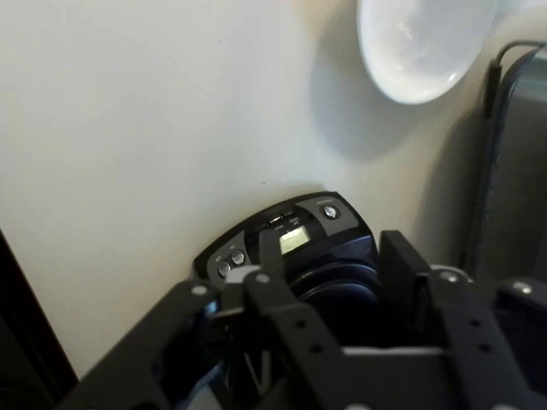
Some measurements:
- Check whether the distance from the camera to the small display at (294, 240) is below 60 cm. Yes or no?
- Yes.
- What's the spatial distance between the point at (111, 337) and the small display at (294, 240)? In cm, please.
- About 16 cm.
- Which object, the point at (111, 337) or the point at (156, 61), has more distance to the camera?
- The point at (111, 337).
- Along the viewing direction, how far away is the point at (445, 163)? In cm, please.
- Estimated at 44 cm.
- How much distance lies between the point at (371, 196) and the point at (380, 142), point to point? In cm, please.
- Around 5 cm, point to point.
- the depth at the point at (188, 197)? In cm, please.
- That's 30 cm.
- Depth to the point at (86, 349), please. In cm, please.
- I'd say 32 cm.
- Depth to the point at (380, 142), please. In cm, please.
- Somewhere near 38 cm.
